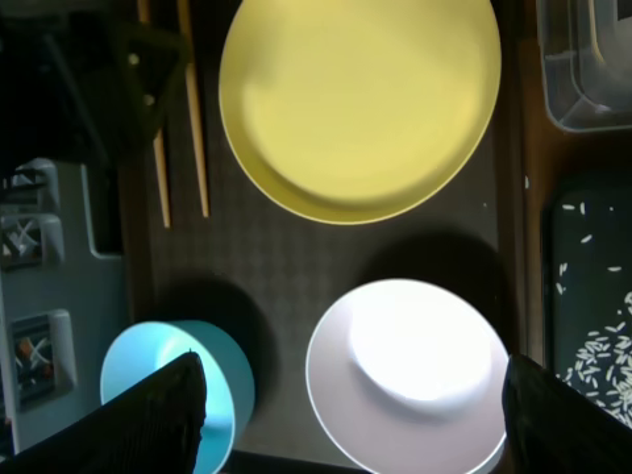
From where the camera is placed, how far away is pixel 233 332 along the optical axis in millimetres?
338

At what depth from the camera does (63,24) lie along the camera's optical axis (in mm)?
188

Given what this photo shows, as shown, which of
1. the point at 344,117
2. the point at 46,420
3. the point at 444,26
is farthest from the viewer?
the point at 46,420

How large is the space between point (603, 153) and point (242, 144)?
22.8 centimetres

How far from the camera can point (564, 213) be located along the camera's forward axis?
239 millimetres

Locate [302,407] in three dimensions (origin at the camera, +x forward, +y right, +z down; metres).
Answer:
(0.318, -0.009, 0.126)

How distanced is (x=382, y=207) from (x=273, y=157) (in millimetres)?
89

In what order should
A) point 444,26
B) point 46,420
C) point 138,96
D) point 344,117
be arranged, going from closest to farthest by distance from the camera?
point 138,96 < point 444,26 < point 344,117 < point 46,420

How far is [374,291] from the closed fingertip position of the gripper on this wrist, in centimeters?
15.9

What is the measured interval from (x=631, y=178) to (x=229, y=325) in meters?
0.29

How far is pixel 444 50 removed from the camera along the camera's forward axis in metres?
0.26

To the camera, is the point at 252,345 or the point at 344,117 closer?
the point at 344,117

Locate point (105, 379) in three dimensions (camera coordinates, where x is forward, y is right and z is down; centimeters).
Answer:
(33.2, -15.6, 10.7)

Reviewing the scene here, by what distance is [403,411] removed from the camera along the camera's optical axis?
28.2 cm

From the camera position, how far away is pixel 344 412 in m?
0.27

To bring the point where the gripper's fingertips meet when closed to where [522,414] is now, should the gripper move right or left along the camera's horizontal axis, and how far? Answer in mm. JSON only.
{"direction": "right", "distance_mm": 34}

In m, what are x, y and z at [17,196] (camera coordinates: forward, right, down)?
(0.303, -0.201, -0.027)

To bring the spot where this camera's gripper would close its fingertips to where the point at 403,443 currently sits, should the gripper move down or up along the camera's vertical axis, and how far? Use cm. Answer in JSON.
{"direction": "down", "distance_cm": 9.6}

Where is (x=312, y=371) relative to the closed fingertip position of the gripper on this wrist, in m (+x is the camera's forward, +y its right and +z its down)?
(0.169, -0.009, 0.048)

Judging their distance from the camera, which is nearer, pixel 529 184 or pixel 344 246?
pixel 529 184

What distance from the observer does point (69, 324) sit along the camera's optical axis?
12.94 inches

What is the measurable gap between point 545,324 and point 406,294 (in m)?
0.09

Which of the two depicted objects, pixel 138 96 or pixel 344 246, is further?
pixel 344 246

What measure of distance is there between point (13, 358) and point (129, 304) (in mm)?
87

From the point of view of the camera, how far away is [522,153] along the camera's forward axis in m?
0.24

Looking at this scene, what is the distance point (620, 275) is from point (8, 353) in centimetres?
38.3

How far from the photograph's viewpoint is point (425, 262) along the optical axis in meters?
0.27
